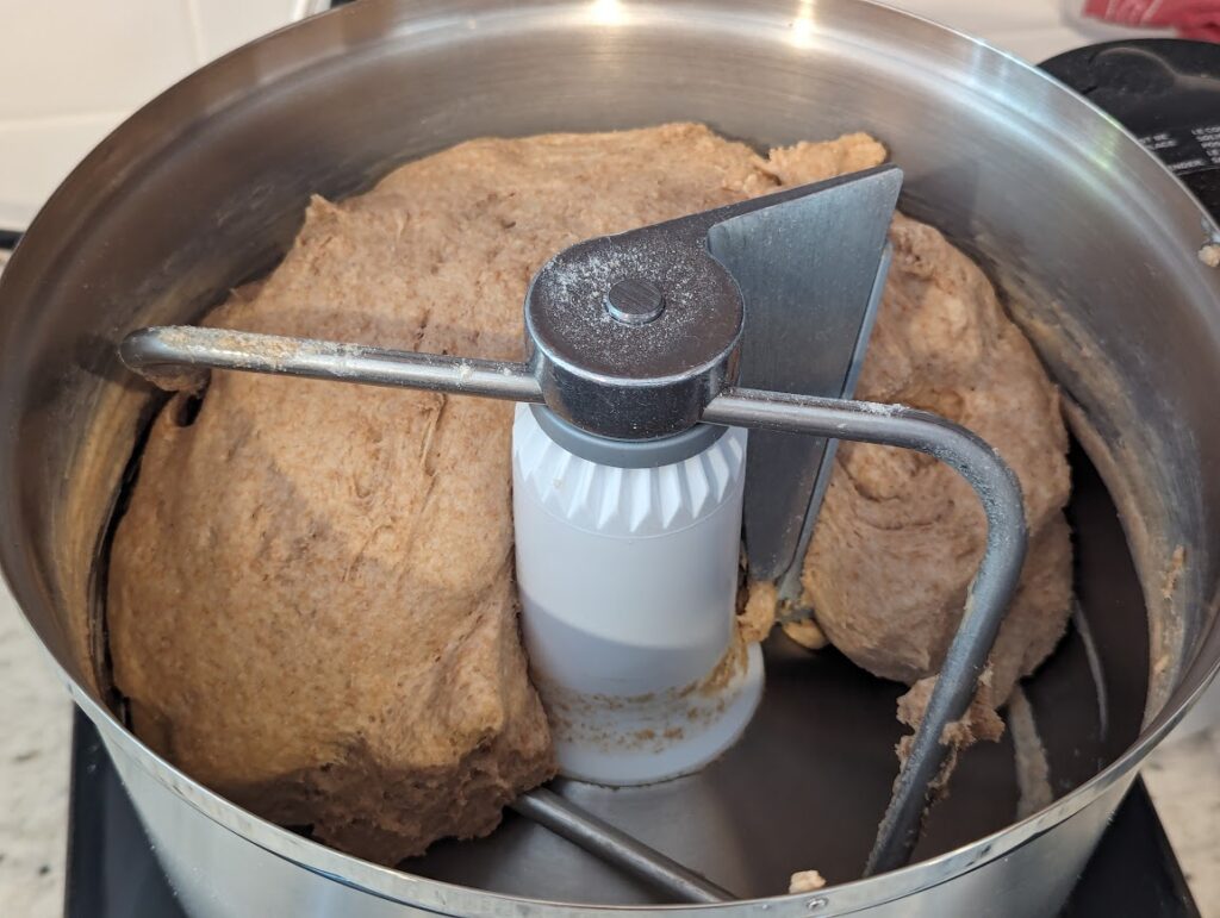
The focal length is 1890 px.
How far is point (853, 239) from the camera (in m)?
0.469
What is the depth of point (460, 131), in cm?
54.8
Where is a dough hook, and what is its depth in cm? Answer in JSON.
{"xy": [680, 374], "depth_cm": 39.0}
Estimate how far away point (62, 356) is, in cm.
46.4
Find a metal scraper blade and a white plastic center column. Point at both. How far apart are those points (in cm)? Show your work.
Metal scraper blade: at (803, 342), depth ≈ 47.7 cm
White plastic center column: at (633, 606), depth ≈ 45.4 cm
Gap in the image plane ≈ 7.8 cm
Depth gap = 47.7 − 45.4 = 2.3 cm
Straight-line distance = √(gap in the image plane² + depth gap²) = √(7.8² + 2.3²) = 8.1 cm
